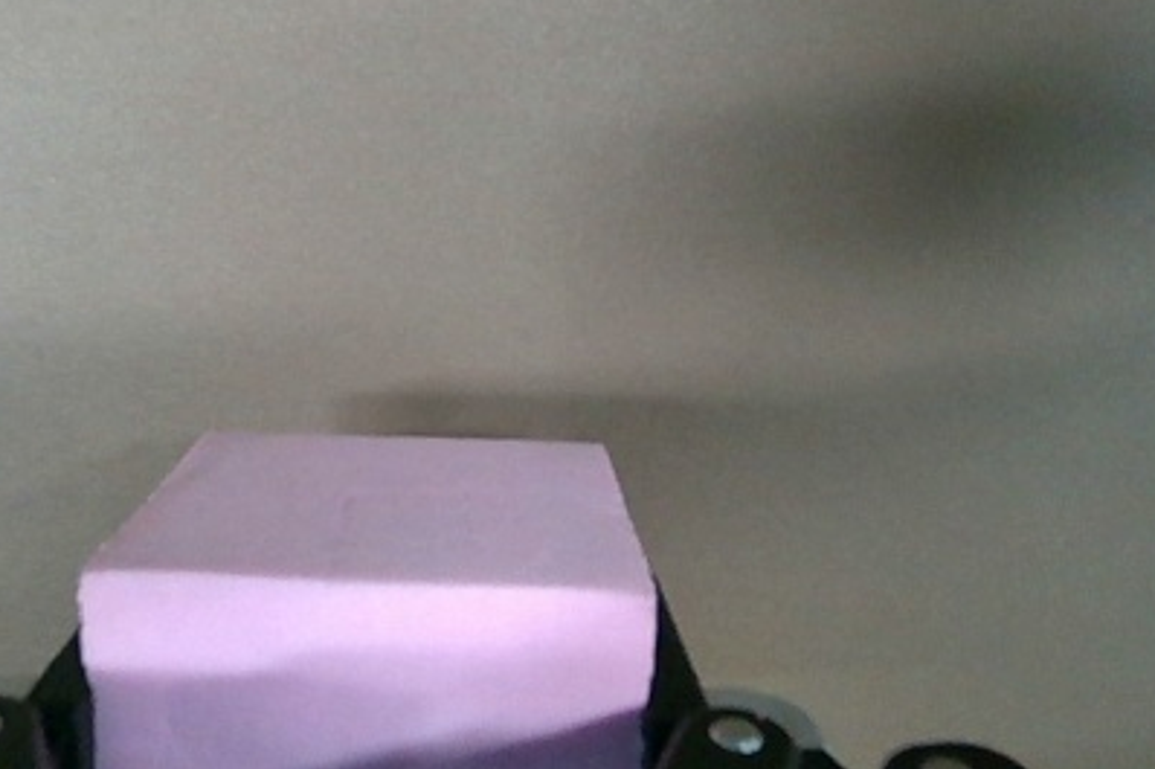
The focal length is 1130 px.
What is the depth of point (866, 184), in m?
0.217
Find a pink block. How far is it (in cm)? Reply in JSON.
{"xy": [370, 654], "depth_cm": 11.9}
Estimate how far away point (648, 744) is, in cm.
12.1
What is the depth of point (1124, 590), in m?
0.225
